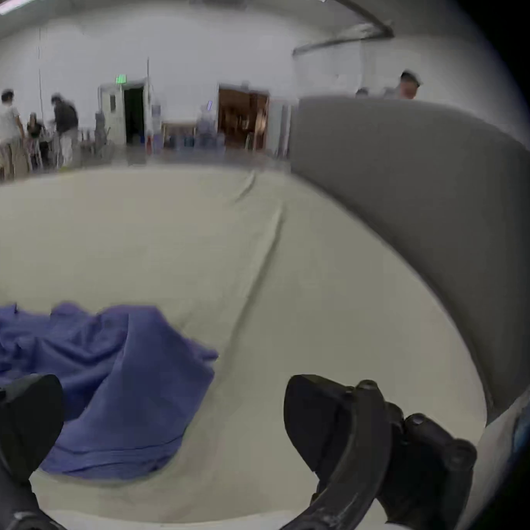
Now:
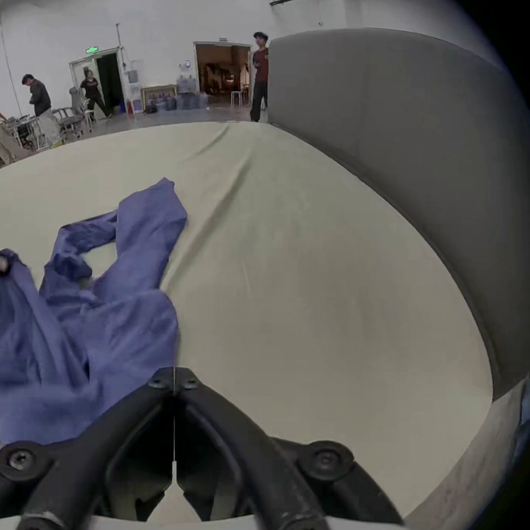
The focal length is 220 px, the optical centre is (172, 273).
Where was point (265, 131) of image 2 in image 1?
[291, 184]
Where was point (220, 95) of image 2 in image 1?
[234, 135]
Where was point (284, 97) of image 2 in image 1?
[310, 152]
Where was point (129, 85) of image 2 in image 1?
[151, 118]
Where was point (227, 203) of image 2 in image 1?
[270, 257]
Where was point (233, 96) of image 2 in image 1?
[248, 138]
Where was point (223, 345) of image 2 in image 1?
[284, 385]
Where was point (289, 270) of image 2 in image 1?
[328, 323]
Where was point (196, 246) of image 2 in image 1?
[251, 297]
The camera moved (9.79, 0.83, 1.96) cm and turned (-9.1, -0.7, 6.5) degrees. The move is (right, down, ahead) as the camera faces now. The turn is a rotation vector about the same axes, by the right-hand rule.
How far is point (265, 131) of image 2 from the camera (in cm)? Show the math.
In image 1: (291, 184)
Lens distortion: too large to triangulate
Depth ≈ 79.4 cm
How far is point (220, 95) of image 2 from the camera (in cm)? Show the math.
In image 1: (234, 135)
Lens distortion: too large to triangulate
Depth ≈ 542.8 cm
